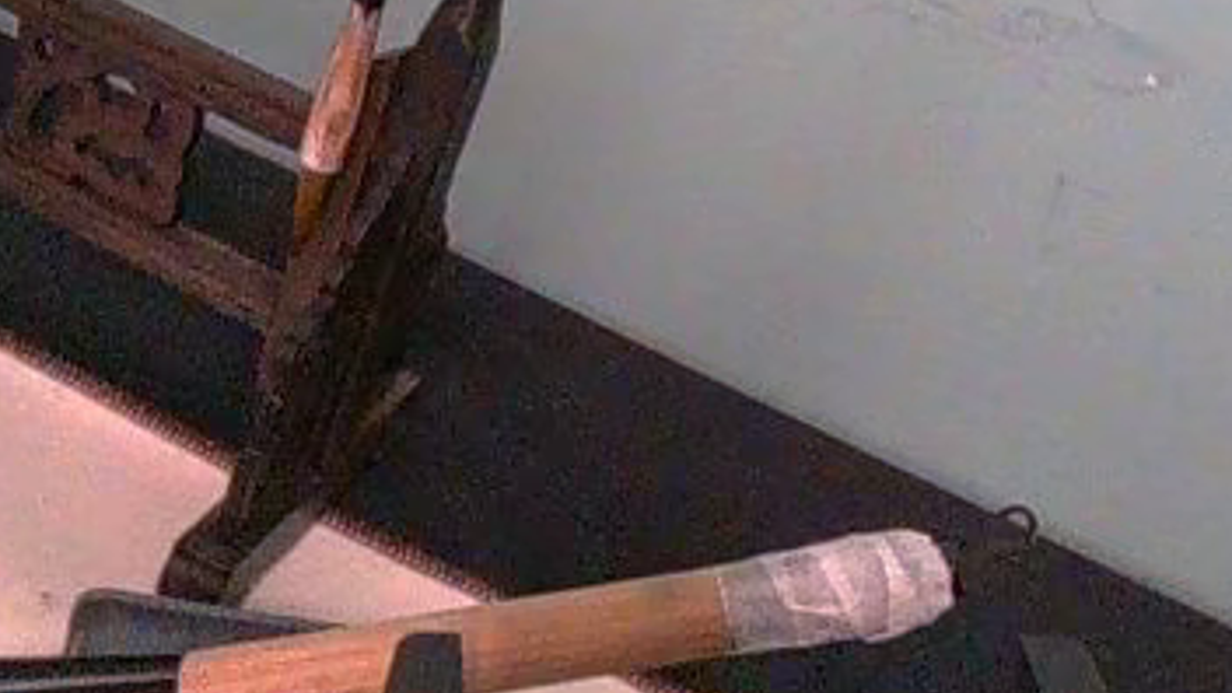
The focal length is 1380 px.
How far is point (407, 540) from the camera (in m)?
0.357
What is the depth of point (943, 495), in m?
0.465
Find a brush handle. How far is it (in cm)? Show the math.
Location: (869, 589)
Opposite edges: (179, 692), (951, 575)
Apparent span = √((951 - 179)² + (692 - 575)²) = 781 px
Physical span ≈ 11.4 cm
Distance from the camera = focal length · physical span / apparent span = 1380 · 11.4 / 781 = 20.1 cm
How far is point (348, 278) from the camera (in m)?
0.295
